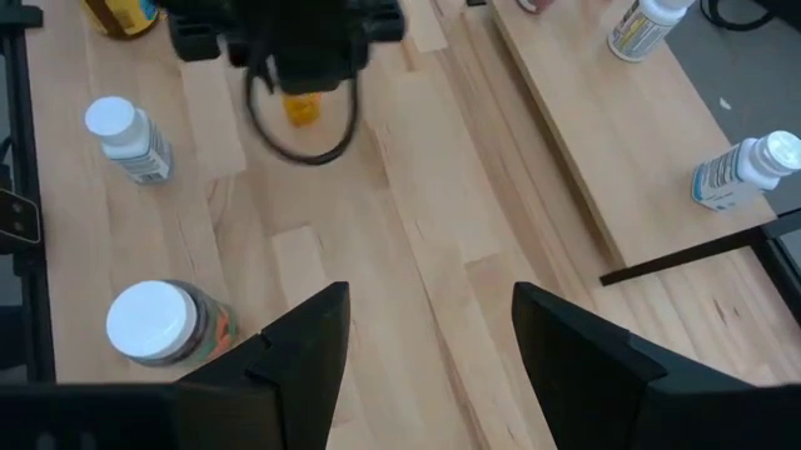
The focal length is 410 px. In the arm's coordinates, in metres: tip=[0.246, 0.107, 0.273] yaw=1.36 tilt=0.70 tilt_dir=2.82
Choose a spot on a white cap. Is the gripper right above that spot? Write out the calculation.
White cap: pixel (152, 319)
Going straight down, the gripper lands at: (380, 349)
Error right in the picture ≈ -0.155 m
Error up in the picture ≈ 0.013 m
Picture right, in the arm's axes = (cos(yaw), sin(yaw)) = (cos(1.36), sin(1.36)) = (0.209, 0.978)
Picture up, in the arm's axes = (-sin(yaw), cos(yaw)) = (-0.978, 0.209)
Move = error right · picture right + error up · picture up = -0.155 · (0.209, 0.978) + 0.013 · (-0.978, 0.209) = (-0.045, -0.149) m
Target = tip + move = (0.246, 0.107) + (-0.045, -0.149) = (0.201, -0.042) m
Length of the move = √((-0.045)² + (-0.149)²) = 0.156 m
Lined up (within 0.02 m)? 0.156 ≥ 0.02, so no
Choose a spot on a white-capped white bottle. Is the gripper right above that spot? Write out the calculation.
White-capped white bottle: pixel (744, 174)
Going straight down, the gripper lands at: (380, 349)
Error right in the picture ≈ 0.332 m
Error up in the picture ≈ 0.153 m
Picture right, in the arm's axes = (cos(yaw), sin(yaw)) = (cos(1.36), sin(1.36)) = (0.209, 0.978)
Picture up, in the arm's axes = (-sin(yaw), cos(yaw)) = (-0.978, 0.209)
Move = error right · picture right + error up · picture up = 0.332 · (0.209, 0.978) + 0.153 · (-0.978, 0.209) = (-0.080, 0.357) m
Target = tip + move = (0.246, 0.107) + (-0.080, 0.357) = (0.166, 0.464) m
Length of the move = √((-0.080)² + 0.357²) = 0.366 m
Lined up (within 0.02 m)? 0.366 ≥ 0.02, so no
